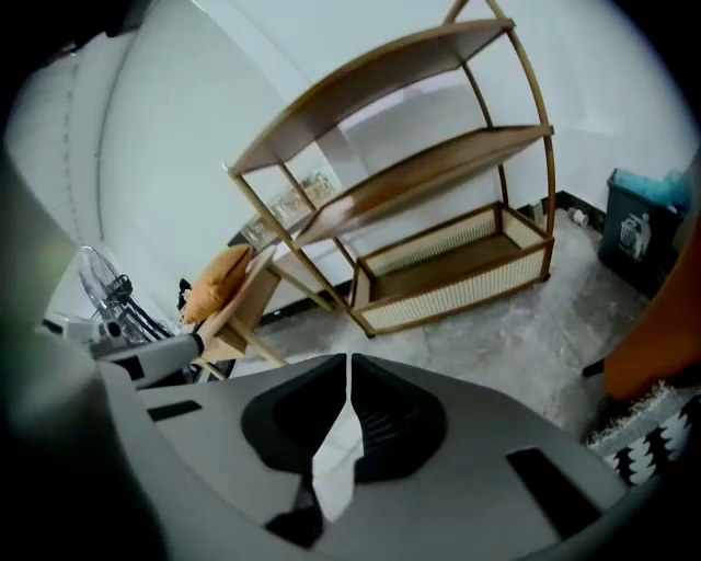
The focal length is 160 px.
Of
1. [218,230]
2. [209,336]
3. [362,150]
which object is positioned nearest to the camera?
[209,336]

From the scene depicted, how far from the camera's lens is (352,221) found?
1.071ft

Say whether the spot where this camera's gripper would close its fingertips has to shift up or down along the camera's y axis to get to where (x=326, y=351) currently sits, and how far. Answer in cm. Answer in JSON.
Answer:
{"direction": "down", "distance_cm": 28.9}

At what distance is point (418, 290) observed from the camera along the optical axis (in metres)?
0.439

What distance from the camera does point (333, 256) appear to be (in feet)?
2.484

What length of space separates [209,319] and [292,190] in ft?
2.200

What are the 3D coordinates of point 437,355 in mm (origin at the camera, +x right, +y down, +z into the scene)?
(272, 249, 454)

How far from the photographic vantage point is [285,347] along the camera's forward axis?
2.910ft

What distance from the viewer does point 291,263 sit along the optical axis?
30.60 inches

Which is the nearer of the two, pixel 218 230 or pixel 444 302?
pixel 444 302

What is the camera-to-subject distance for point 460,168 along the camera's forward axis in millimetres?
231

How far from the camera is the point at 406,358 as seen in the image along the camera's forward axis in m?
0.502

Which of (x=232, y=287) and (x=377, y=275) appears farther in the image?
(x=377, y=275)

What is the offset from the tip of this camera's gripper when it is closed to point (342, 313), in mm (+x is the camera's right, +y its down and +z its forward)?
(-37, 143, 736)

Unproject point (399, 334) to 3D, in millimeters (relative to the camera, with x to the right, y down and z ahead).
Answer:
(181, 219, 584)

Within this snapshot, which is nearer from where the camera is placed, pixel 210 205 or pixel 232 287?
pixel 232 287

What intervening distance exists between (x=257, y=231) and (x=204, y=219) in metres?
0.389

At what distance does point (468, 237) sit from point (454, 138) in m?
0.391

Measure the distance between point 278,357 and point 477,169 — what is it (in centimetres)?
71.8

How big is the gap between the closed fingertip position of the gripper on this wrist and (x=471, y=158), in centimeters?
35.8

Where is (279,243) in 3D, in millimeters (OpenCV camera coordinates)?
(-442, -202, 977)

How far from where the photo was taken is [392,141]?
1.494ft

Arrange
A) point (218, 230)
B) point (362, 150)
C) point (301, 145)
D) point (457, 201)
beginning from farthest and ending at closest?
1. point (218, 230)
2. point (457, 201)
3. point (362, 150)
4. point (301, 145)

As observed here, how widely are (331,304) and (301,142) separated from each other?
30.58 inches

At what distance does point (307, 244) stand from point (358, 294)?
32.2cm

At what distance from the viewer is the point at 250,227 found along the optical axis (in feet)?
2.957

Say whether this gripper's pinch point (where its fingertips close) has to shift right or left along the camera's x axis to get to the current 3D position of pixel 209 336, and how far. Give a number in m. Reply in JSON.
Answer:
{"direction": "left", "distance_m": 0.373}
